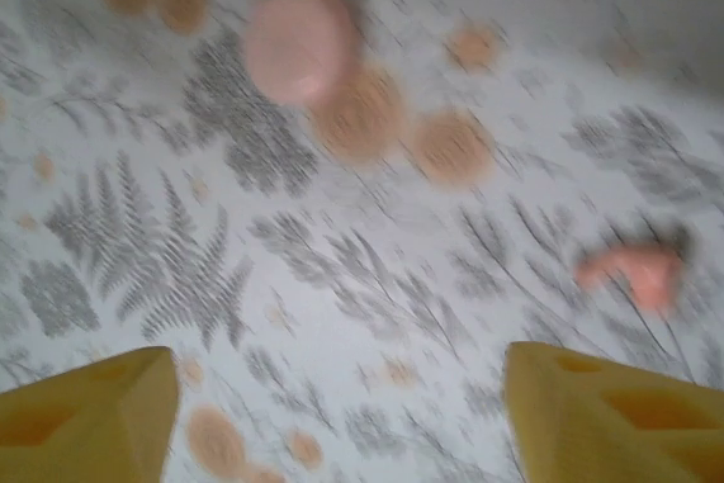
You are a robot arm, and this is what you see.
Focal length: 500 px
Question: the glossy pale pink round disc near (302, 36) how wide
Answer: 4.8 cm

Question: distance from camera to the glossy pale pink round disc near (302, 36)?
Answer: 19.0 cm

